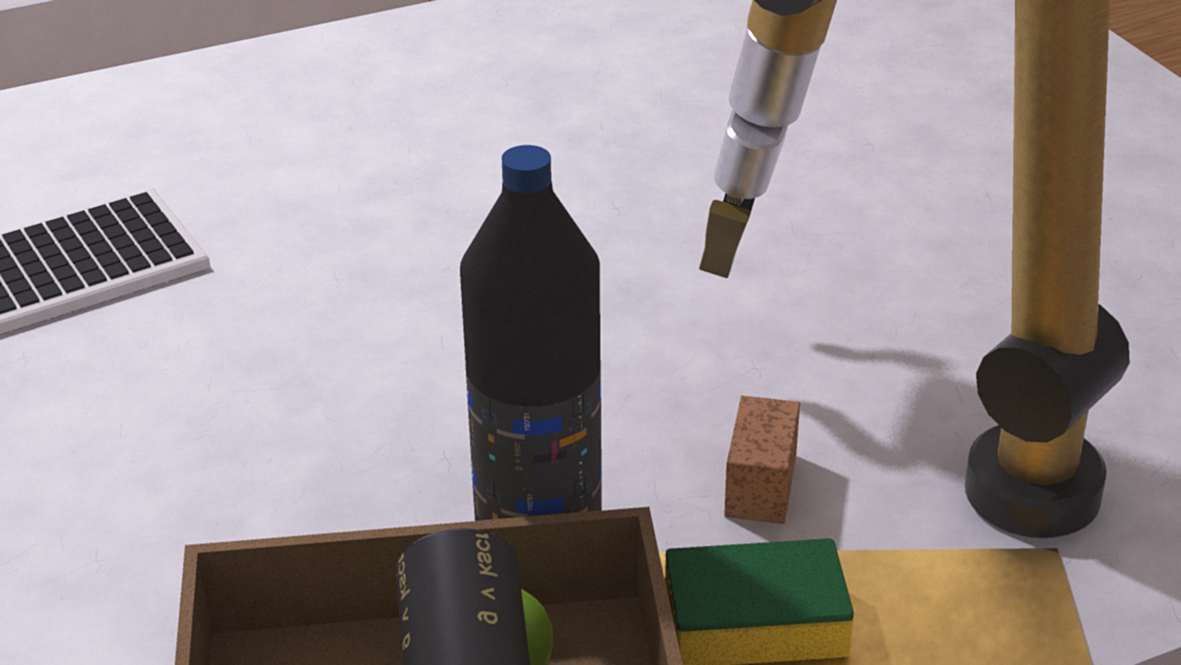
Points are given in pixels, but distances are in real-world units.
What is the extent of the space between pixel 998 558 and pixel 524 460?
341 mm

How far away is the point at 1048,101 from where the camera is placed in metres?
1.172

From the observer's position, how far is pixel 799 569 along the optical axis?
1251 millimetres

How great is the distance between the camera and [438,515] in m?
1.360

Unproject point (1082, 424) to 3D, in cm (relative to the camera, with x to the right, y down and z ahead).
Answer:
(33.7, 6.3, 130.8)

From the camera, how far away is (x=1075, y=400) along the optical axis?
1.259m

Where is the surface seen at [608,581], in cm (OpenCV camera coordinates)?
(1.2, 16.6, 127.3)

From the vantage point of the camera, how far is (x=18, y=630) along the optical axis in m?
1.271

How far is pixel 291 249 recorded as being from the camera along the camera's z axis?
5.376 feet

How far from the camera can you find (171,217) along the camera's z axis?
165.6 centimetres

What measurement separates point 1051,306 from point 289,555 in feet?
1.703

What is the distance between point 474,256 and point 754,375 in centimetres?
37.9

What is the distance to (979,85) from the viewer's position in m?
1.860

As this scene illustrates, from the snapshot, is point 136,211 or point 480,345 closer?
point 480,345

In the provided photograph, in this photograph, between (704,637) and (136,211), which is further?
(136,211)

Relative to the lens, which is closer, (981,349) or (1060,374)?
(1060,374)

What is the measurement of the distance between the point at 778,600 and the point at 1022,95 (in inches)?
13.93
